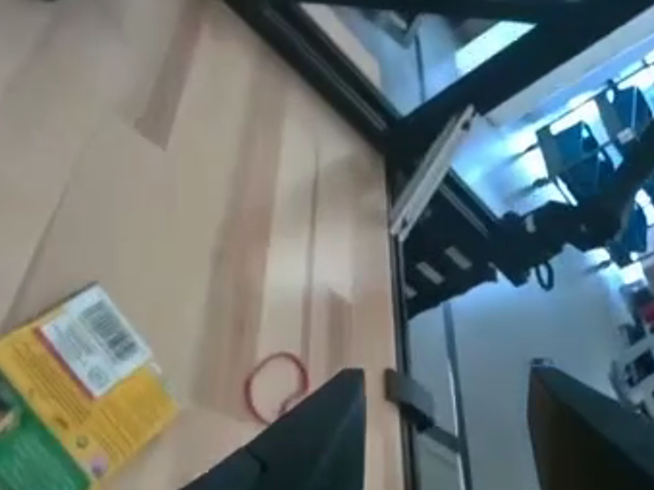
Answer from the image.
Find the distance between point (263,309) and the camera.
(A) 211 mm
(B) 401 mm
(B) 401 mm
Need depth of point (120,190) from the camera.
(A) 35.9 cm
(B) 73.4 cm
(A) 35.9 cm
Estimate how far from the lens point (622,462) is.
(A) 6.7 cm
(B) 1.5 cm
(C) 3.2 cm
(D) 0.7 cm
(A) 6.7 cm
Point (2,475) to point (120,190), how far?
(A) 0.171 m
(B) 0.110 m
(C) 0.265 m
(A) 0.171 m
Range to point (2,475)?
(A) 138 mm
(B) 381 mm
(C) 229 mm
(C) 229 mm
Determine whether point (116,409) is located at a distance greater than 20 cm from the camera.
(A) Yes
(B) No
(A) Yes
